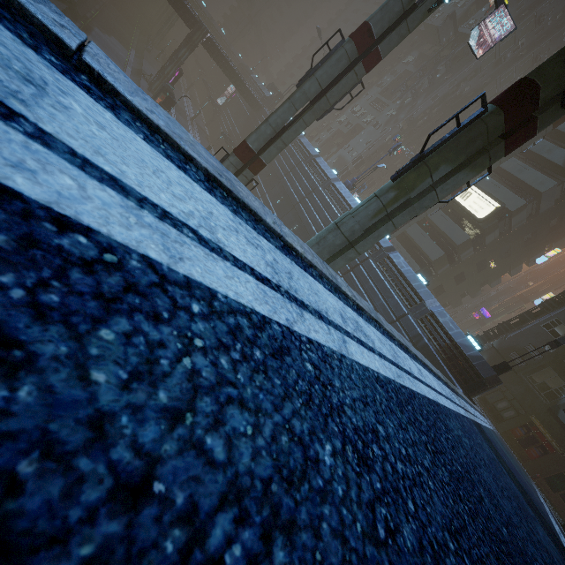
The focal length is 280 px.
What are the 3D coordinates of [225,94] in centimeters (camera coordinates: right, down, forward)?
(-1253, -4149, 6219)

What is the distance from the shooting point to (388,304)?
2159 centimetres

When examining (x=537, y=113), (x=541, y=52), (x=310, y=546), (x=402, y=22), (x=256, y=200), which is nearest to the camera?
(x=310, y=546)

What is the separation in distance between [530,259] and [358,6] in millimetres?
76149

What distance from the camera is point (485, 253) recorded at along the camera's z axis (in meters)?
35.1

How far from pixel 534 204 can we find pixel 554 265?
3254 centimetres

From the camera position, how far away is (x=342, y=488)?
771 mm

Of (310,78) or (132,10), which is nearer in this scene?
(310,78)

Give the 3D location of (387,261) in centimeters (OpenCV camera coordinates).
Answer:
(880, -173, 2358)

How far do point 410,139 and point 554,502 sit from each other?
5344 centimetres

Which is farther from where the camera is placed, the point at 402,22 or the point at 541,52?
the point at 541,52

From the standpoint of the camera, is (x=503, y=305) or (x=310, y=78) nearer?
(x=310, y=78)

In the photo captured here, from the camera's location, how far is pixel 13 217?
0.47 metres

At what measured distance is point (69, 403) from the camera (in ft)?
1.25

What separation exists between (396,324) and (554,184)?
24.6 meters

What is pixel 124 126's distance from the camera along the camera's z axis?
1.06 meters

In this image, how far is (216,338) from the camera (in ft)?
2.34

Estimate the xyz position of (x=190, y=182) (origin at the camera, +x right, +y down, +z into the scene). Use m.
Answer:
(-0.41, -0.45, 1.26)

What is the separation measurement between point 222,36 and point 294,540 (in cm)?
8886

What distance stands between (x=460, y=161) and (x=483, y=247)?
2984cm

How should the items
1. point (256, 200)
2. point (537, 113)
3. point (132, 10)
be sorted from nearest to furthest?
1. point (256, 200)
2. point (537, 113)
3. point (132, 10)

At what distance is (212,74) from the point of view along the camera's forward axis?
243 feet

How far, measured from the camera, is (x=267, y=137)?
18016 mm
